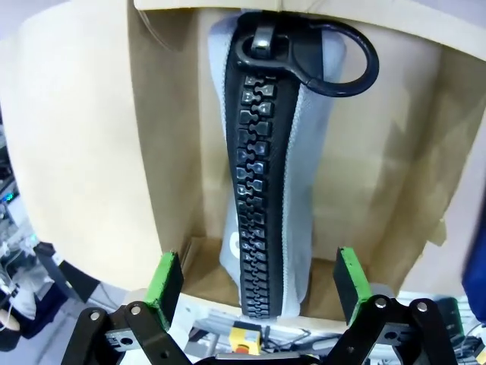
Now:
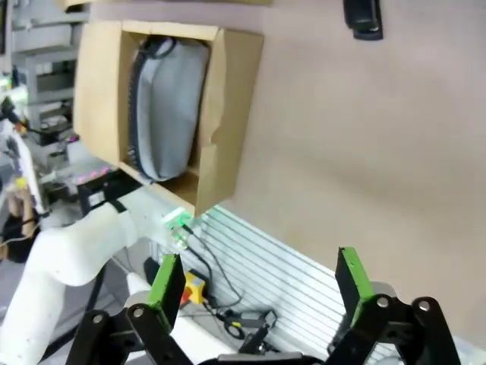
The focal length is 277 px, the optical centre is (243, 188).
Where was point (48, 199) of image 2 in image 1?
[8, 273]
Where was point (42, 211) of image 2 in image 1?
[9, 289]
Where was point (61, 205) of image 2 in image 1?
[23, 274]
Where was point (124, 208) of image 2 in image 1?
hidden
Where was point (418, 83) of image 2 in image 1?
out of view
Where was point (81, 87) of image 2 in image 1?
[25, 167]
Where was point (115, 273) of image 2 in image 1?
hidden
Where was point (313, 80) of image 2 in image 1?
out of view
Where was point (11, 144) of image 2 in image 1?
out of view
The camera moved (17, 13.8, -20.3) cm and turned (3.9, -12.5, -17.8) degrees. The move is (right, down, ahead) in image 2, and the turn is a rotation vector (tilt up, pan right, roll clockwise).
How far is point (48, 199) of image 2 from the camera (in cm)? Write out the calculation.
Same point in image 1: (8, 273)
Lens distortion: too large to triangulate
Depth ≈ 203.8 cm
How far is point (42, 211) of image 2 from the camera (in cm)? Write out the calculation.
Same point in image 1: (9, 289)
Lens distortion: too large to triangulate
Depth ≈ 175.7 cm
